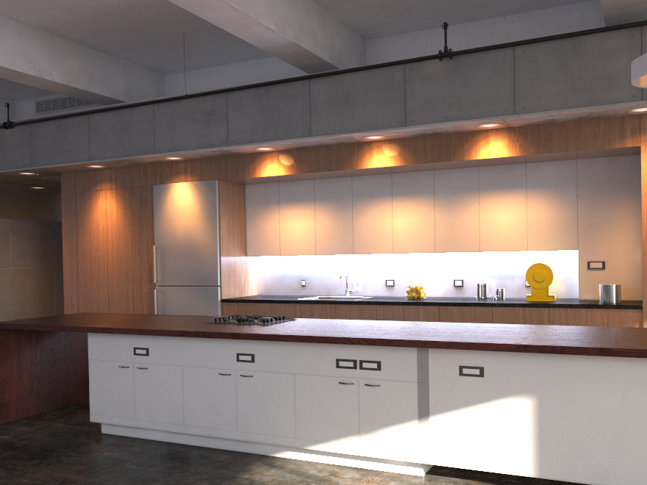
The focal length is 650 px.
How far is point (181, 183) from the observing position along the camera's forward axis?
7.83 m

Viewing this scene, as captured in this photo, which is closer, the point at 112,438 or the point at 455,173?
the point at 112,438

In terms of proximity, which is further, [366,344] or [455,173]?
[455,173]

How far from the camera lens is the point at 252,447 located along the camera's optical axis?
5.02m

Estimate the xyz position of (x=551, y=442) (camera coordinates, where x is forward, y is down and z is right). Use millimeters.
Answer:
(3983, 1239, 1418)

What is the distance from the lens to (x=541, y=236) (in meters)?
6.57

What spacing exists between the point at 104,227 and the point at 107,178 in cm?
63

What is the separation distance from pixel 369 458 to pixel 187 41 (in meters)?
5.09

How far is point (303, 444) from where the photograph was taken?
4758 millimetres

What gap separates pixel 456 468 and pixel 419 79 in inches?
137

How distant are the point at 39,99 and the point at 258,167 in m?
4.39

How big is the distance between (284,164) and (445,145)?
1836mm

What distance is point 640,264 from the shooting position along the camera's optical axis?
617 cm

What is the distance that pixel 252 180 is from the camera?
7732mm

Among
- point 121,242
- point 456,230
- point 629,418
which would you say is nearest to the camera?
point 629,418

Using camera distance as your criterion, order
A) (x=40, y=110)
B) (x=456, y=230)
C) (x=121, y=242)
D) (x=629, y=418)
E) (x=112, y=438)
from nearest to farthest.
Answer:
(x=629, y=418) < (x=112, y=438) < (x=456, y=230) < (x=121, y=242) < (x=40, y=110)

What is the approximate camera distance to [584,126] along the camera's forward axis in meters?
5.90

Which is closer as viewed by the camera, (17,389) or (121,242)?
(17,389)

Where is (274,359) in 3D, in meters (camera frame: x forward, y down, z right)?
(4.87, 0.88, -0.37)

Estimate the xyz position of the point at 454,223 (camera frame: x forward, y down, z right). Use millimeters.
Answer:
(6974, -200, 1406)

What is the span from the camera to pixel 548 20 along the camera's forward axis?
6.58m

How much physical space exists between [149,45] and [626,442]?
6322 millimetres

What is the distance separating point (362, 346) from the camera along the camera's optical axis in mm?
4554
